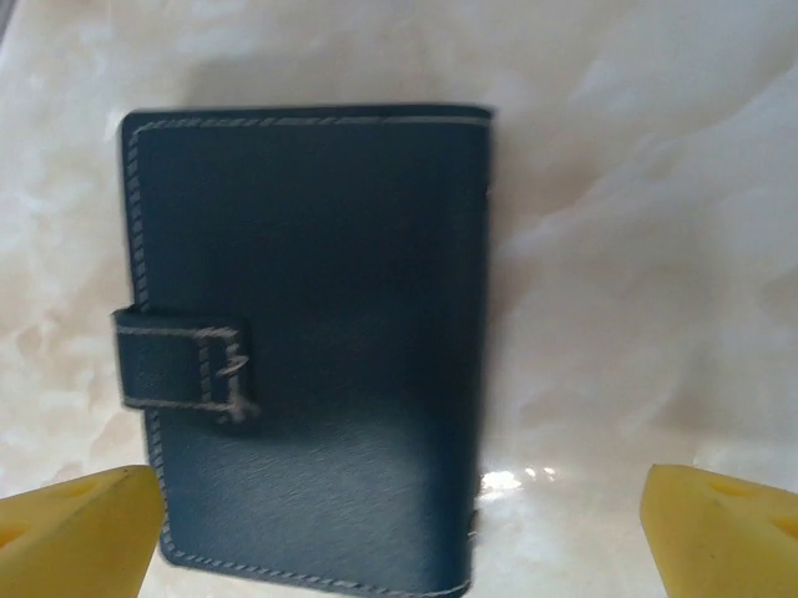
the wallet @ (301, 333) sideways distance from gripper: left 2 centimeters
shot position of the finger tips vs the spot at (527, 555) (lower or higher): higher
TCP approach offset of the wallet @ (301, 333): 2 centimeters
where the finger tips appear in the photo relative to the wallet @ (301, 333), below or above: below
